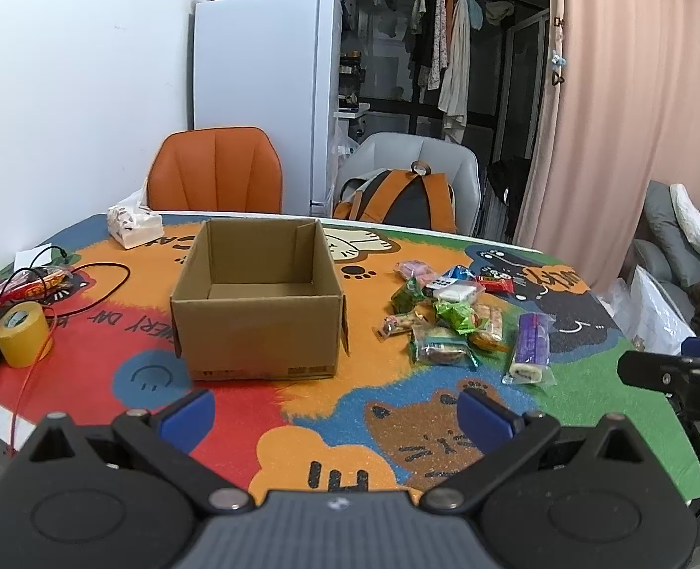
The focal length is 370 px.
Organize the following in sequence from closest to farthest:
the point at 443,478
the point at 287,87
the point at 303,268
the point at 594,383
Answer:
1. the point at 443,478
2. the point at 594,383
3. the point at 303,268
4. the point at 287,87

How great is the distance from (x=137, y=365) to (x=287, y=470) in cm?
21.2

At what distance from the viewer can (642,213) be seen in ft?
5.70

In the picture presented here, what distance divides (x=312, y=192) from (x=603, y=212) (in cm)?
157.6

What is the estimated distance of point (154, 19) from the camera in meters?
0.86

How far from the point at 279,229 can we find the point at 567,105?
1.71 meters

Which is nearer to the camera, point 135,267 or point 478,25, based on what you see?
point 135,267

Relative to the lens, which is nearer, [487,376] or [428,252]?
[487,376]

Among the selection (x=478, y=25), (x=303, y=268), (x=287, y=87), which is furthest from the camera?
(x=478, y=25)

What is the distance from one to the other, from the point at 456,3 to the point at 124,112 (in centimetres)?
247.5

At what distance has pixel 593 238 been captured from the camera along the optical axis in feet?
5.77

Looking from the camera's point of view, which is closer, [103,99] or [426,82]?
[103,99]

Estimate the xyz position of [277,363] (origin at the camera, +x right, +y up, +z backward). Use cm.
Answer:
(-6.9, -7.5, -34.3)

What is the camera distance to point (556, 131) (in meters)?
1.50

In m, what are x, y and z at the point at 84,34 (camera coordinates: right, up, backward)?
(-0.685, 0.674, -0.610)

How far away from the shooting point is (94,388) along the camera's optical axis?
0.31 metres

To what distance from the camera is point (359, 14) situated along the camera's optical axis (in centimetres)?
286.9

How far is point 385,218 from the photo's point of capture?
102.3cm

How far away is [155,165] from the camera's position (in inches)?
42.84

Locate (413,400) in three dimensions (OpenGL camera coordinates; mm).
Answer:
(64, -115, -352)

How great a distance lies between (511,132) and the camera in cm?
286.1

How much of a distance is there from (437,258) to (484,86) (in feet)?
10.32

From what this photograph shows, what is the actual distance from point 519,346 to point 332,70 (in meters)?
1.25
